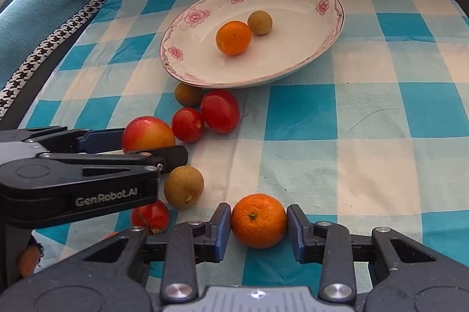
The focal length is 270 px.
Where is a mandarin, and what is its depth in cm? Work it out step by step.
Location: (258, 217)
Opposite edges: (258, 193), (258, 248)
Span in the image = 248 − 193 = 55 px
Real span ≈ 2.9 cm
Distance = focal length × real span ÷ span in the image = 270 × 2.9 ÷ 55 = 14.2 cm
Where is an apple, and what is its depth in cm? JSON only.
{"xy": [148, 132], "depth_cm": 18.7}
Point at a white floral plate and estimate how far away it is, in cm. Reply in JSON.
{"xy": [306, 14], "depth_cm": 26.2}
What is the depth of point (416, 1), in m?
0.254
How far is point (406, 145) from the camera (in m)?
0.174
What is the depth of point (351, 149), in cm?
18.4
